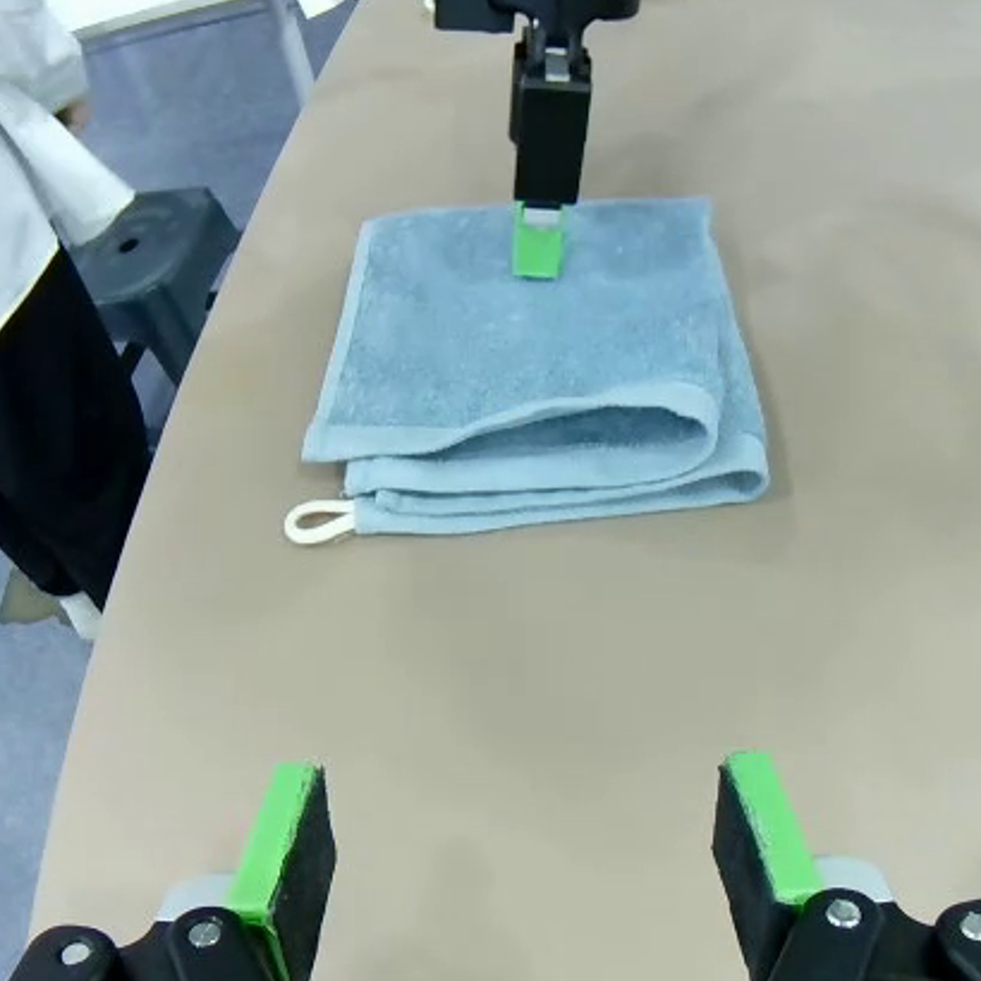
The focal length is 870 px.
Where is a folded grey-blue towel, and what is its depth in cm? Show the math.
Pixel: (527, 376)
Edge pixels: (321, 385), (742, 338)
Span in pixels = sqrt((742 - 321)^2 + (385 - 338)^2) = 424 px
True span: about 19.6 cm
Depth = focal length * true span / span in pixels = 870 * 19.6 / 424 = 40.2 cm
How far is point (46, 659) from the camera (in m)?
1.36
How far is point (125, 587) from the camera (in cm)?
36.1
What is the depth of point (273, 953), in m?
0.10
